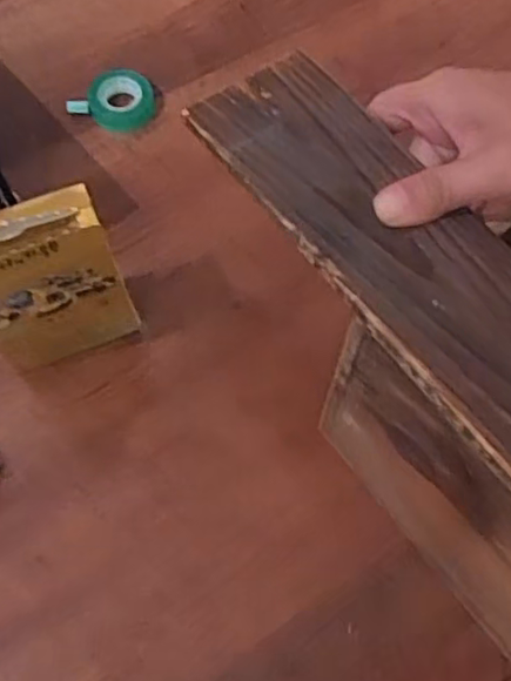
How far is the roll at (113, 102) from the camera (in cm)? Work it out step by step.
Edges: (87, 101), (157, 101)
Actual span ≈ 5.8 cm
Span in the image = 157 - 87 = 70 px
Focal length ≈ 750 px
Distance = focal length * actual span / span in the image = 750 * 5.8 / 70 = 62.1 cm
